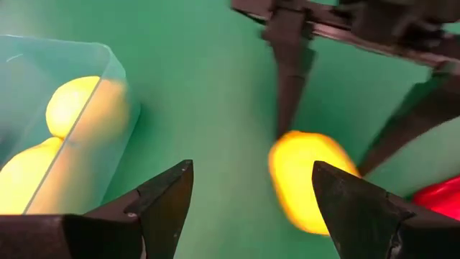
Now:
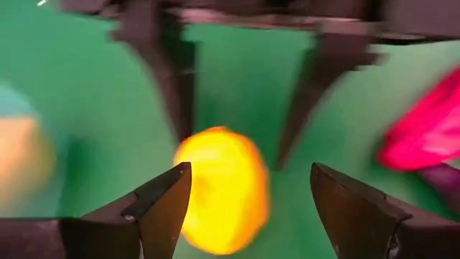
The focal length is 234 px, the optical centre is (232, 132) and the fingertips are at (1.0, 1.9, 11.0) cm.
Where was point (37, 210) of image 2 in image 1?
[96, 170]
